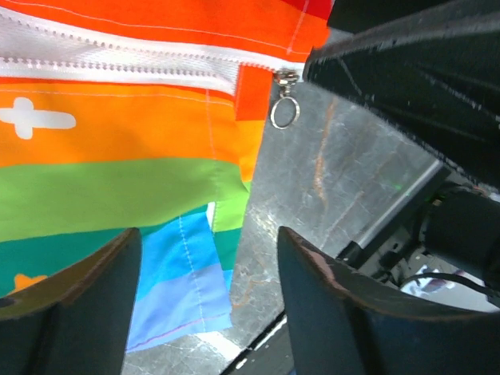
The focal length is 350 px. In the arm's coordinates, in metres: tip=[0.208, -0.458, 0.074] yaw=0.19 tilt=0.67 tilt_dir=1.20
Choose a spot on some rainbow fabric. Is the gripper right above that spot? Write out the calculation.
Rainbow fabric: pixel (146, 169)
Going straight down, the gripper lands at: (174, 200)
Gap right in the picture ≈ -0.015 m
Gap up in the picture ≈ 0.020 m
Picture right, in the arm's axes = (cos(yaw), sin(yaw)) = (cos(0.19), sin(0.19)) = (0.982, 0.189)
Picture up, in the arm's axes = (-sin(yaw), cos(yaw)) = (-0.189, 0.982)
Move = gap right × picture right + gap up × picture up = -0.015 × (0.982, 0.189) + 0.020 × (-0.189, 0.982) = (-0.019, 0.017) m
Goal = tip + move = (0.208, -0.458) + (-0.019, 0.017) = (0.189, -0.441) m
Length of the move = √((-0.019)² + 0.017²) = 0.025 m
Lined up (within 0.02 m)? 0.025 ≥ 0.02, so no
